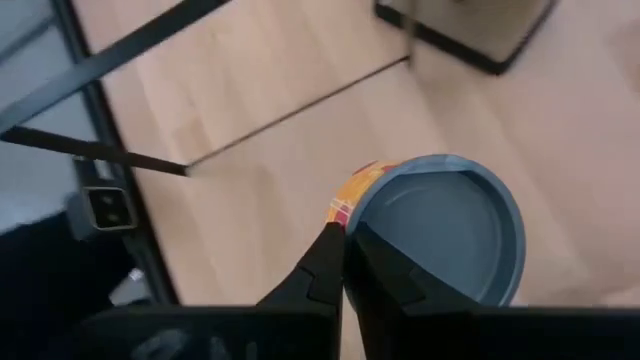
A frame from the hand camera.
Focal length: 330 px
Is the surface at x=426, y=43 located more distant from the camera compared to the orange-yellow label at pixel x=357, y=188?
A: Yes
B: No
A: Yes
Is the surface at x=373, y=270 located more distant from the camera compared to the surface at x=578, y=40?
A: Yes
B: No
B: No
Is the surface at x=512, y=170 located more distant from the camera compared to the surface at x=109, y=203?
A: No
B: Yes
A: No
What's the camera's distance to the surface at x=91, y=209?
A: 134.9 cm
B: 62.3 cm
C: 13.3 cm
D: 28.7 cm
D: 28.7 cm
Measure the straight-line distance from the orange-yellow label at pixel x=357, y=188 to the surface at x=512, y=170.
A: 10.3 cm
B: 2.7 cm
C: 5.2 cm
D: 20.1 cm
D: 20.1 cm
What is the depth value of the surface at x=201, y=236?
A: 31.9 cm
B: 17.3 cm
A: 31.9 cm
